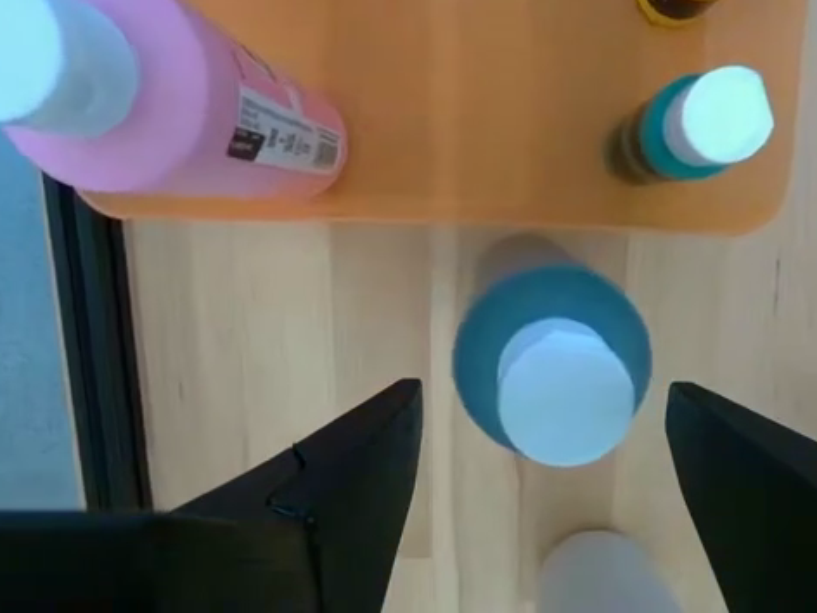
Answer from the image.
How far left/right must the TCP travel to sit in line with the orange tray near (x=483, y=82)? In centimeters, please.
left 1.4 centimetres
Along the approach direction, how far is the orange tray past the fingertips? In centimeters, please.
17.6 centimetres
